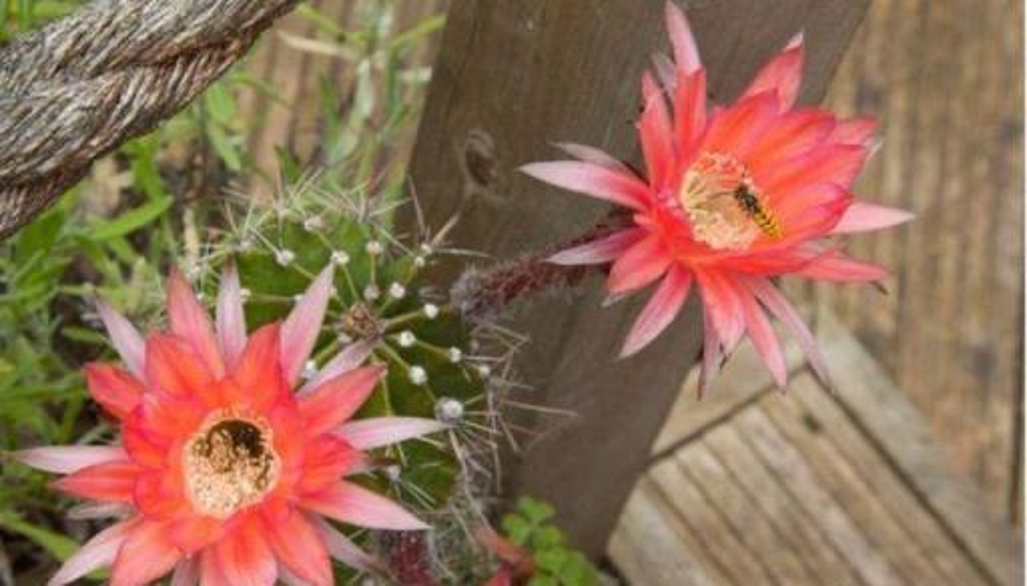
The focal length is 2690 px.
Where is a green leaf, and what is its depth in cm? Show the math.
Position in the image: (129, 221)
Endpoints: (89, 239), (169, 203)
Size in the image = √((169 - 89)² + (239 - 203)²) = 88 px
True size ≈ 2.3 cm
Depth = focal length × true size / size in the image = 2690 × 2.3 / 88 = 70.3 cm
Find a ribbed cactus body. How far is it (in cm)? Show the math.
Position in the image: (374, 320)
Endpoints: (277, 203), (466, 452)
Size in the image = √((466 - 277)² + (452 - 203)²) = 313 px
True size ≈ 6.5 cm
Depth = focal length × true size / size in the image = 2690 × 6.5 / 313 = 55.9 cm
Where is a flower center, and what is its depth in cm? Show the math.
Position in the image: (229, 464)
Endpoints: (199, 510), (259, 420)
Size in the image = √((259 - 199)² + (510 - 420)²) = 108 px
True size ≈ 2.0 cm
Depth = focal length × true size / size in the image = 2690 × 2.0 / 108 = 49.8 cm
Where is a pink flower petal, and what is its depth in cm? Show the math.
Position in the image: (592, 181)
Endpoints: (524, 165), (646, 195)
Size in the image = √((646 - 524)² + (195 - 165)²) = 126 px
True size ≈ 2.3 cm
Depth = focal length × true size / size in the image = 2690 × 2.3 / 126 = 49.1 cm
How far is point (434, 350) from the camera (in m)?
0.557
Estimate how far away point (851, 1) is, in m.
0.570
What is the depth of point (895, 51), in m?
0.951
